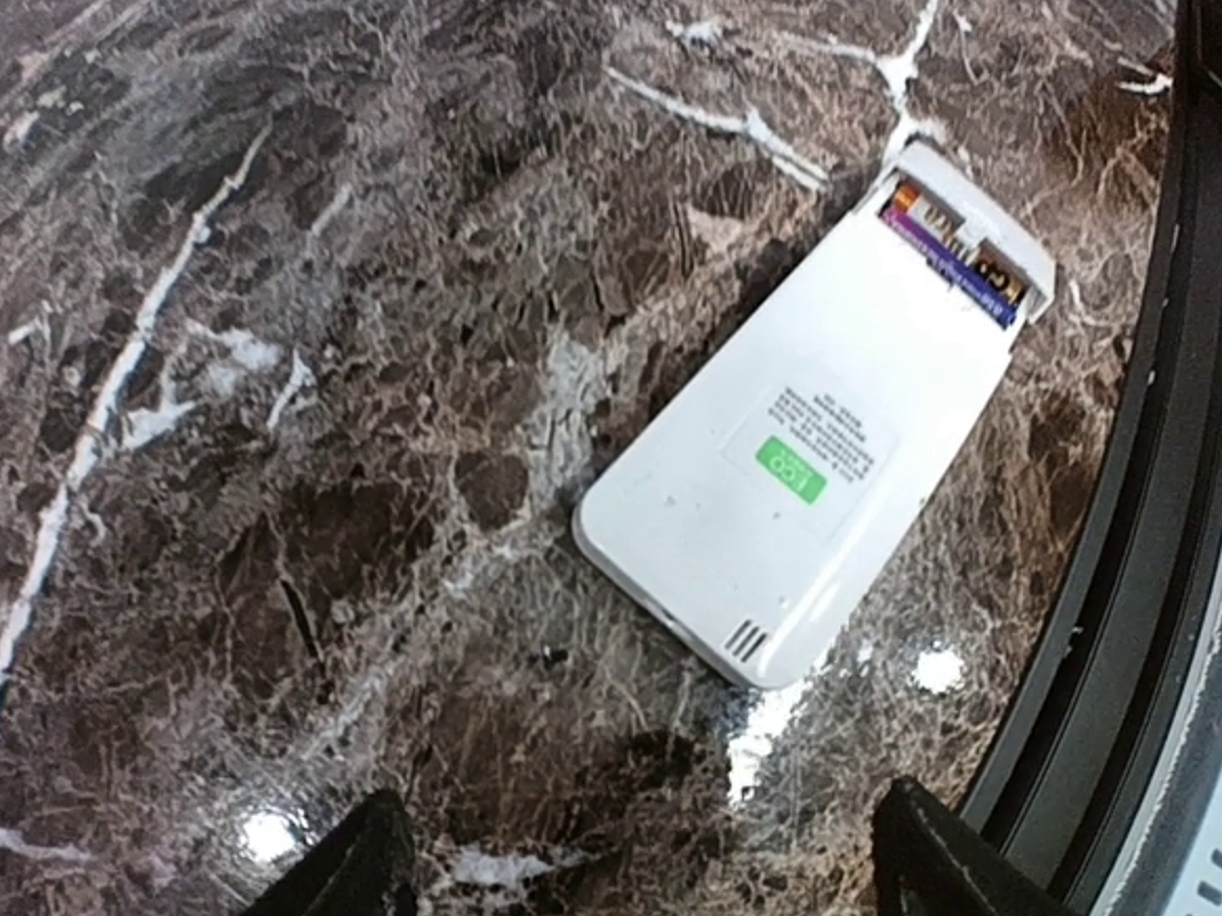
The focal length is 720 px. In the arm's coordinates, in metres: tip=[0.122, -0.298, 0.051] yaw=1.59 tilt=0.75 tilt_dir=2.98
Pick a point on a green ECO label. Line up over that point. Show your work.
Green ECO label: at (776, 453)
Where the gripper would land: (610, 784)
Gap right in the picture ≈ 0.031 m
Gap up in the picture ≈ 0.064 m
Picture right, in the arm's axes = (cos(yaw), sin(yaw)) = (cos(1.59), sin(1.59)) = (-0.019, 1.000)
Picture up, in the arm's axes = (-sin(yaw), cos(yaw)) = (-1.000, -0.019)
Move = gap right × picture right + gap up × picture up = 0.031 × (-0.019, 1.000) + 0.064 × (-1.000, -0.019) = (-0.065, 0.030) m
New position = tip + move = (0.122, -0.298) + (-0.065, 0.030) = (0.057, -0.268) m
Distance to move = √((-0.065)² + 0.030²) = 0.072 m
Lined up already (within 0.02 m)? 0.072 ≥ 0.02, so no
